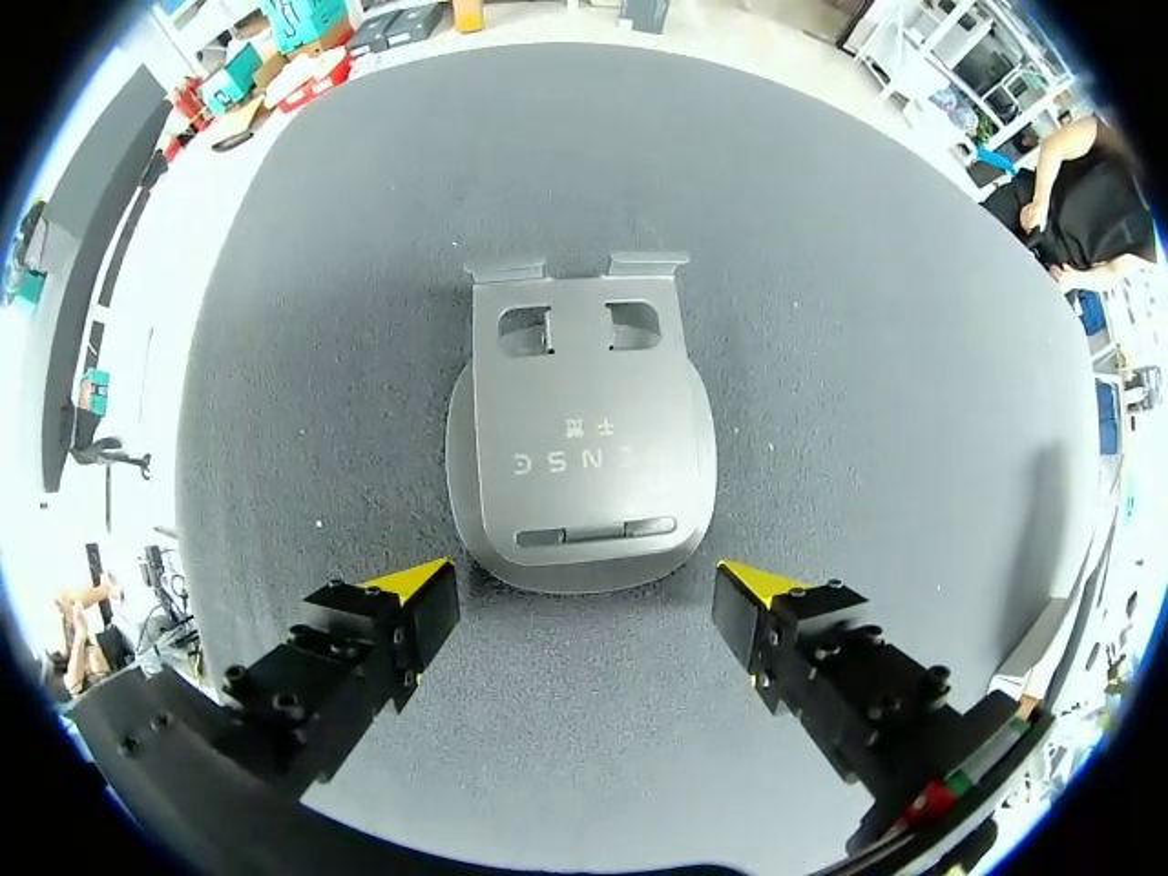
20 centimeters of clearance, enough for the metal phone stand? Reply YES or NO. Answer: YES
